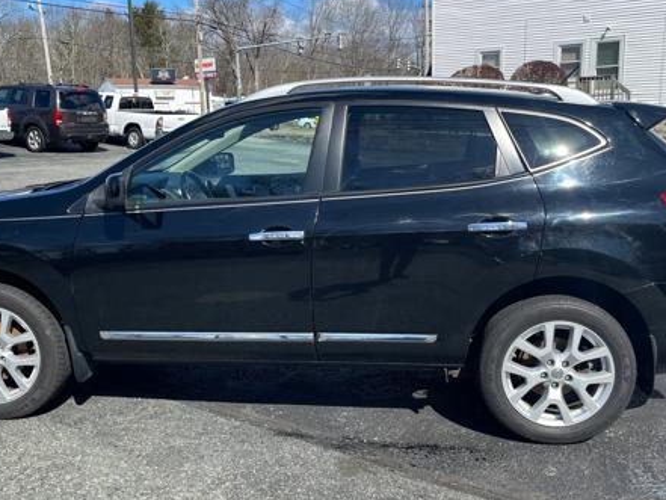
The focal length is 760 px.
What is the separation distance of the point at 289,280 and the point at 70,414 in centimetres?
147

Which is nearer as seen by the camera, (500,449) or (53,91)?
(500,449)

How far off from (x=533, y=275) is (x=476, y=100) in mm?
917

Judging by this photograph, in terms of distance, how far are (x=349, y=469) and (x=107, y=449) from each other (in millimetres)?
1189

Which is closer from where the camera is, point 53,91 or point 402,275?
point 402,275

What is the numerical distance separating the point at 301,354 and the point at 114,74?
79.5 m

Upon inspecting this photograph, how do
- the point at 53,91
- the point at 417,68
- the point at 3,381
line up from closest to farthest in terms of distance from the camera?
1. the point at 3,381
2. the point at 53,91
3. the point at 417,68

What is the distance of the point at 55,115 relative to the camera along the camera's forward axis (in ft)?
72.4

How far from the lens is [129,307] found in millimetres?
3854

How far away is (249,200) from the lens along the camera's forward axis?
3.77 metres

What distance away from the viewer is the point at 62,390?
13.6 ft

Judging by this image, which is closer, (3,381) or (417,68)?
(3,381)

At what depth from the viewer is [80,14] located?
74.2 meters

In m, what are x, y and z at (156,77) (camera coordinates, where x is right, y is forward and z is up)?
(-12.54, 53.82, 12.19)

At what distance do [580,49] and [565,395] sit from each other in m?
26.5

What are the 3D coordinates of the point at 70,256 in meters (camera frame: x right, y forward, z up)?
(-1.34, 3.82, -0.03)

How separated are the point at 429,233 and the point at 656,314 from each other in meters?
1.14

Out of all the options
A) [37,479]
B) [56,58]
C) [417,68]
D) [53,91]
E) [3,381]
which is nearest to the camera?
[37,479]

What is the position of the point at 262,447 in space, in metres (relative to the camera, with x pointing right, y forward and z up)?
(-0.35, 3.67, -0.97)

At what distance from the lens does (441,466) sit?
3.51m

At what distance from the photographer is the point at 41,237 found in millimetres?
3838

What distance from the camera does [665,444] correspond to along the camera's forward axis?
3.75 m

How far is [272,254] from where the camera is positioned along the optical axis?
3673 millimetres
